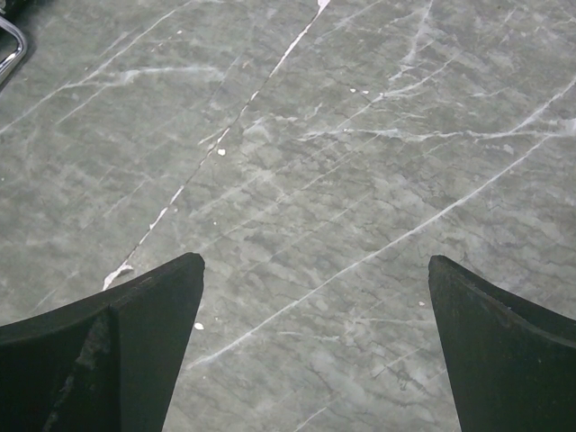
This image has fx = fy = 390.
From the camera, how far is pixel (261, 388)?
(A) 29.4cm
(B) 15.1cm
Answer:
(A) 29.4cm
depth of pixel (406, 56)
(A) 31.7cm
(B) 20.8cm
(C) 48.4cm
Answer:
(A) 31.7cm
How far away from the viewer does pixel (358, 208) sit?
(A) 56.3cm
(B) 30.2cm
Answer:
(B) 30.2cm
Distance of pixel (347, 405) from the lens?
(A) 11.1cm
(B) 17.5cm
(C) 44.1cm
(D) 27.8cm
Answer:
(D) 27.8cm
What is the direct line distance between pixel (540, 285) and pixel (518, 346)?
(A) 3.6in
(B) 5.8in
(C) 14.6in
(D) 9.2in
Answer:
(D) 9.2in
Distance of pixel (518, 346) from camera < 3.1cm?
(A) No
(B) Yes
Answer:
(A) No
